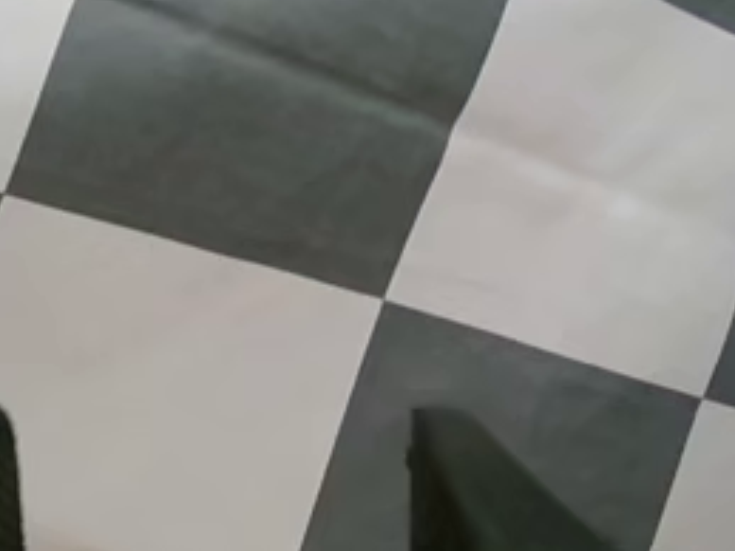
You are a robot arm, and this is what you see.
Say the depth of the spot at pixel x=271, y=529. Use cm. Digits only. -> 45.8
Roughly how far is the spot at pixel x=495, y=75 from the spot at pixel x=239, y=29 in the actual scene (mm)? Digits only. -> 106
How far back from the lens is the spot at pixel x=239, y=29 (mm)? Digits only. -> 398
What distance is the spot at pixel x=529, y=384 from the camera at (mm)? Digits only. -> 476
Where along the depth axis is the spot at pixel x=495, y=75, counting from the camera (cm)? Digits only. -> 43.6
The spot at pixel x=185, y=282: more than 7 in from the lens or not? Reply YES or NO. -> YES.
